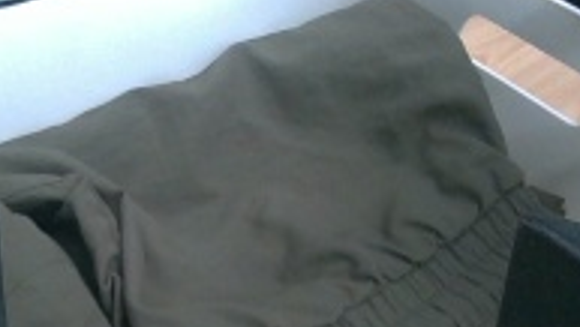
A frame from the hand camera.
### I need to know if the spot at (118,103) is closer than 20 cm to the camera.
no

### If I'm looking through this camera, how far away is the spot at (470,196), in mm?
It's 277 mm away.

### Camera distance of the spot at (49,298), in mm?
178 mm.

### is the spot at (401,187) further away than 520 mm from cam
no

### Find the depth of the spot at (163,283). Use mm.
213 mm.

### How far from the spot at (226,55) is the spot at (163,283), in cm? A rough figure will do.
I get 12 cm.

